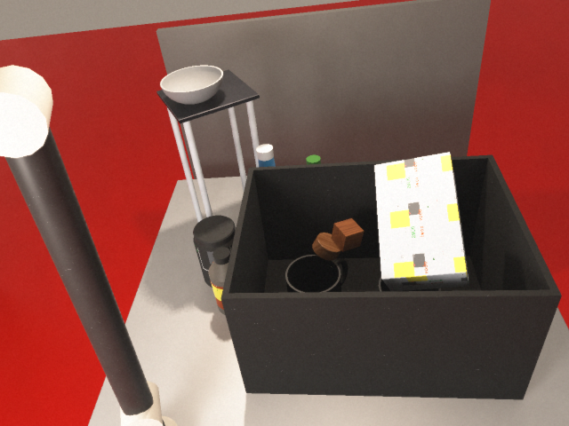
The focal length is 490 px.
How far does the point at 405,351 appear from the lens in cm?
66.3

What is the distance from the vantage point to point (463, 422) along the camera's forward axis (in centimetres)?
69.6

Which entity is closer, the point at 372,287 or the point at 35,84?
the point at 35,84

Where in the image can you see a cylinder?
(325, 247)

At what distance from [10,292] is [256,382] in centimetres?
183.2

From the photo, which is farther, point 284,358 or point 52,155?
point 284,358

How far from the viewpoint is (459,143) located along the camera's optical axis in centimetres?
133.7

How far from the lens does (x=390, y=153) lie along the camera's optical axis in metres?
1.364

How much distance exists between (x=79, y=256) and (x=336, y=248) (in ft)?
1.528

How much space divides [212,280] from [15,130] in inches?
20.51

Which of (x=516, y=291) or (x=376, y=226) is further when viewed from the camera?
(x=376, y=226)

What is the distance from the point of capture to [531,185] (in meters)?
2.365

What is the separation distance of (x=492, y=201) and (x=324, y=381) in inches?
15.06

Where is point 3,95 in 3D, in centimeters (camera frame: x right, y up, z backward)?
(-19.8, 8.3, -33.6)

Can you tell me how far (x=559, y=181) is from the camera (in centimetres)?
236.5

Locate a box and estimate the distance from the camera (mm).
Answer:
(420, 224), 653 mm

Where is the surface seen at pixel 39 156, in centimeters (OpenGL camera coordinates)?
(-19.4, 4.5, -37.9)

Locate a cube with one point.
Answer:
(347, 234)

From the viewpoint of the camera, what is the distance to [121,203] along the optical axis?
2583 millimetres

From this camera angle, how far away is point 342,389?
2.400 feet

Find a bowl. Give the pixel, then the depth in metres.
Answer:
(191, 82), 0.892 metres
